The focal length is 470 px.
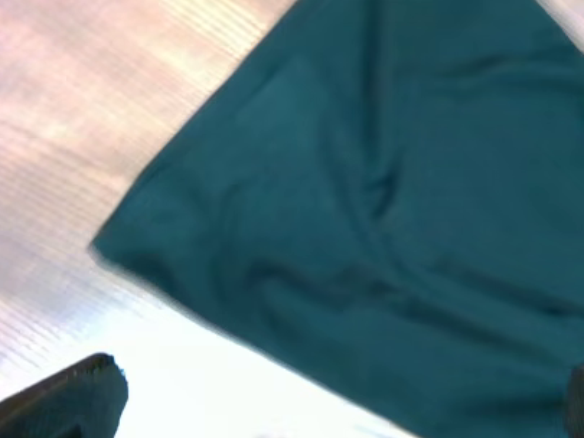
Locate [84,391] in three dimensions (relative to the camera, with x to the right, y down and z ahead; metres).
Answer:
(-0.036, 0.030, 0.087)

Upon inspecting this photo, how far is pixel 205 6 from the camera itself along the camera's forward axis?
1.220 feet

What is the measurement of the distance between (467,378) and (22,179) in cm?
38.2

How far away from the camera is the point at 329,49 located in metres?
0.376

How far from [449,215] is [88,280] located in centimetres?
28.7

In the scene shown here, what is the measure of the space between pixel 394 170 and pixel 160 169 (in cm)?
18.4

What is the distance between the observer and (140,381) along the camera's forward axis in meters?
0.370

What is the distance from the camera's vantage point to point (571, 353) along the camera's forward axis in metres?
0.385

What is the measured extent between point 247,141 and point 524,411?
32.8 cm

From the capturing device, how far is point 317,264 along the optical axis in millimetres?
375

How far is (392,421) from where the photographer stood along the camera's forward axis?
1.251 feet

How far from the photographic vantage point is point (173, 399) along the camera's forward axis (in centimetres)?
37.1

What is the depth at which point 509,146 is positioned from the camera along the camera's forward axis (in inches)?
15.25

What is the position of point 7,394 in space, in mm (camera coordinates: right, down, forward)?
(-205, 127, 364)

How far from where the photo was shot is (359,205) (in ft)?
1.236

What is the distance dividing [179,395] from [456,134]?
0.306 metres

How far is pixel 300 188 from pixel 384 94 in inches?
4.11

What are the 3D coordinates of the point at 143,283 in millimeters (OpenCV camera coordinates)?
(-111, 49, 369)
